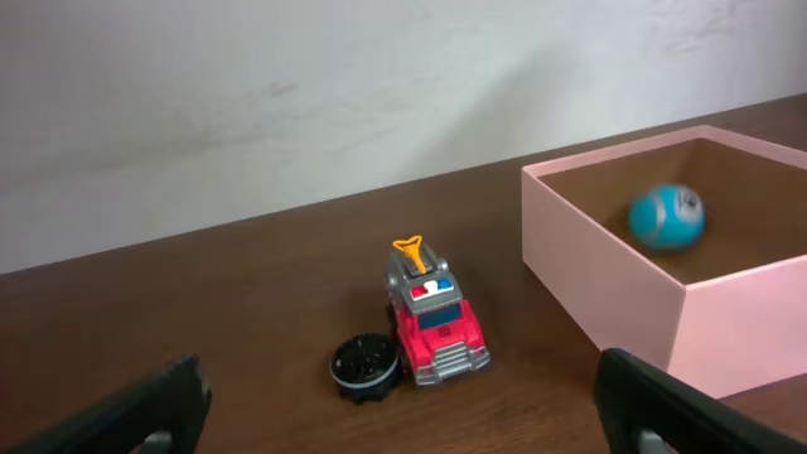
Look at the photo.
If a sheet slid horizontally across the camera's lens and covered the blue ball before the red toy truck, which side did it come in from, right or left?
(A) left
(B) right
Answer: B
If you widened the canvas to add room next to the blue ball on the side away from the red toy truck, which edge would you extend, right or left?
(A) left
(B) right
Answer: B
